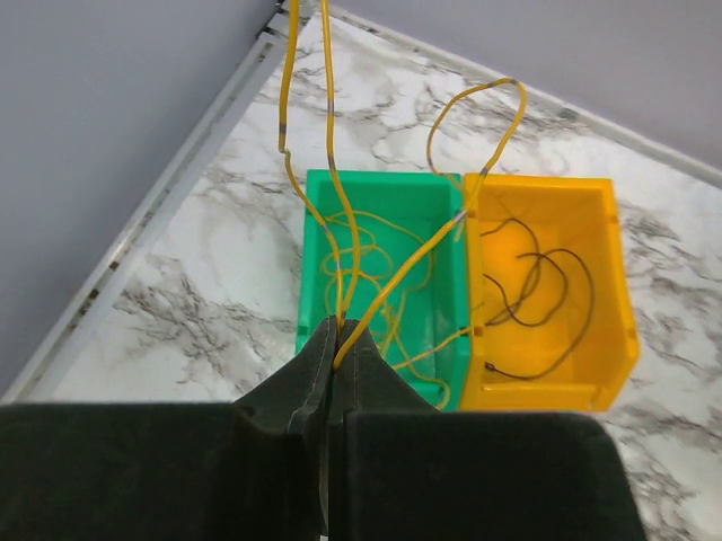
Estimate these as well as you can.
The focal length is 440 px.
Comparing how far point x=52, y=103 and point x=663, y=262 are from the camera, the farther is point x=663, y=262.
Of point x=542, y=429 and point x=269, y=184, the one sitting further away is point x=269, y=184.
The estimated depth of point x=64, y=200 from the camera is 36.1 cm.
Point x=423, y=280 lies at roughly 39.6 cm from the camera.
The estimated depth of point x=336, y=214 from the camera is 38.7 cm.
The estimated distance from point x=542, y=429 to point x=663, y=262 is 46.8 cm.
